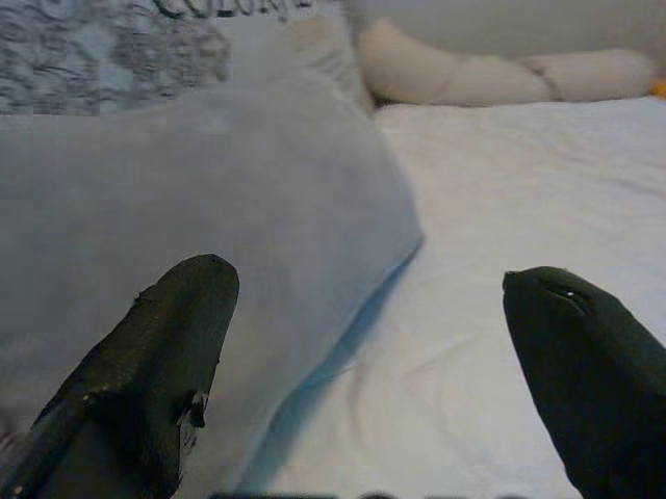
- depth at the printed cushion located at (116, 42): 33.0 cm
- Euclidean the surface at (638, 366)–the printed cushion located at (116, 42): 38.7 cm
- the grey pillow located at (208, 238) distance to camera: 25.5 cm
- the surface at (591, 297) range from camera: 7.6 cm
